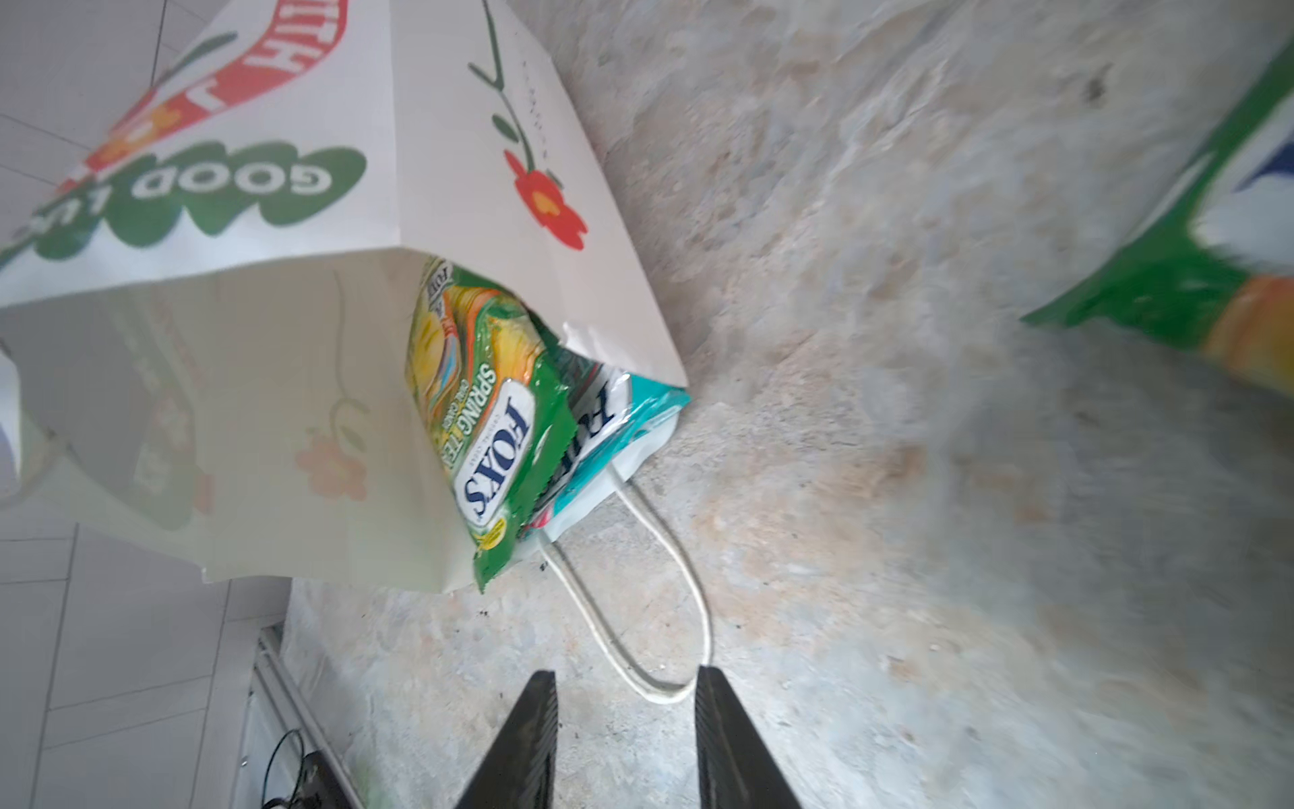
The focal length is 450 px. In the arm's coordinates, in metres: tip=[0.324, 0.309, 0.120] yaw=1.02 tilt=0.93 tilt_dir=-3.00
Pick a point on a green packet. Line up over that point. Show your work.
Green packet: at (487, 385)
Where the gripper would land: (793, 619)
Gap right in the picture ≈ -0.102 m
Gap up in the picture ≈ 0.089 m
Picture right, in the arm's axes = (cos(yaw), sin(yaw)) = (cos(1.02), sin(1.02)) = (0.523, 0.852)
Picture up, in the arm's axes = (-sin(yaw), cos(yaw)) = (-0.852, 0.523)
Move = gap right · picture right + gap up · picture up = -0.102 · (0.523, 0.852) + 0.089 · (-0.852, 0.523) = (-0.129, -0.040) m
Goal = tip + move = (0.324, 0.309) + (-0.129, -0.040) = (0.195, 0.269) m
Length of the move = √((-0.129)² + (-0.040)²) = 0.135 m
Already lined up (within 0.02 m)? 0.135 ≥ 0.02, so no
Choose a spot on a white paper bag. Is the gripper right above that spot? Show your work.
White paper bag: at (348, 139)
Where the gripper would land: (793, 619)
Gap right in the picture ≈ -0.062 m
Gap up in the picture ≈ 0.132 m
Picture right, in the arm's axes = (cos(yaw), sin(yaw)) = (cos(1.02), sin(1.02)) = (0.523, 0.852)
Picture up, in the arm's axes = (-sin(yaw), cos(yaw)) = (-0.852, 0.523)
Move = gap right · picture right + gap up · picture up = -0.062 · (0.523, 0.852) + 0.132 · (-0.852, 0.523) = (-0.145, 0.016) m
Goal = tip + move = (0.324, 0.309) + (-0.145, 0.016) = (0.179, 0.325) m
Length of the move = √((-0.145)² + 0.016²) = 0.146 m
Lined up (within 0.02 m)? 0.146 ≥ 0.02, so no
